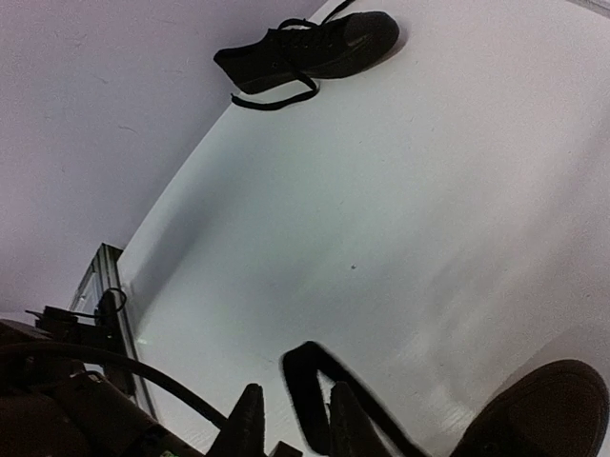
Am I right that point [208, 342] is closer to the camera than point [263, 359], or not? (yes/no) no
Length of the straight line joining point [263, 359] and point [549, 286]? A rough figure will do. 25cm
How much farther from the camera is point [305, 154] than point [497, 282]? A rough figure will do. 15cm
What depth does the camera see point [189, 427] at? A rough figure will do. 33cm
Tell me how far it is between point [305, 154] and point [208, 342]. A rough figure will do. 24cm
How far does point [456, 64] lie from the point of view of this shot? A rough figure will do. 27cm
